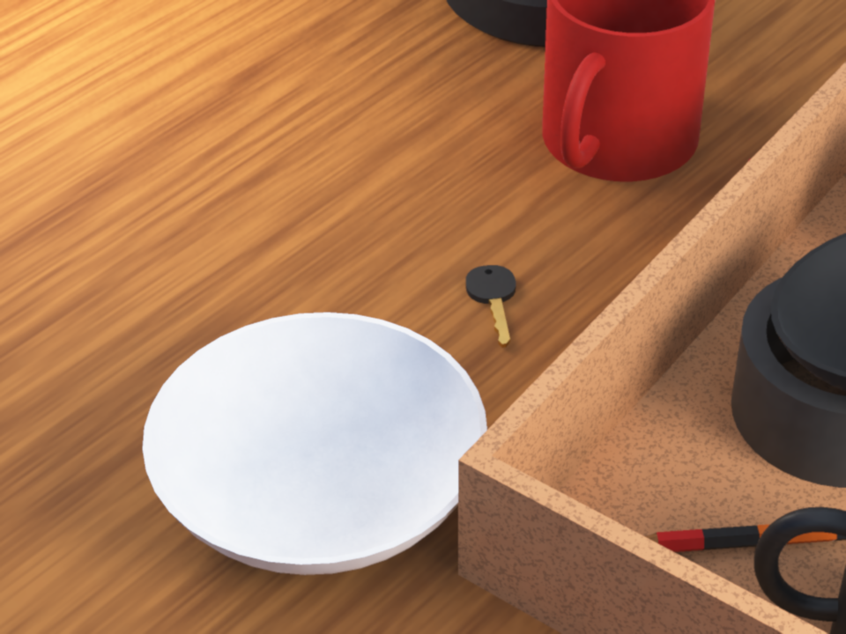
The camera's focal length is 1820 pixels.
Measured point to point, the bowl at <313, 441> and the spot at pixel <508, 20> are 34.4 cm apart.
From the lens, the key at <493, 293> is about 93.0 cm away.
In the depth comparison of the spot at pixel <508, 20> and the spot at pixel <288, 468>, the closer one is the spot at pixel <288, 468>.
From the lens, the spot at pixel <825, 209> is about 97.6 cm away.
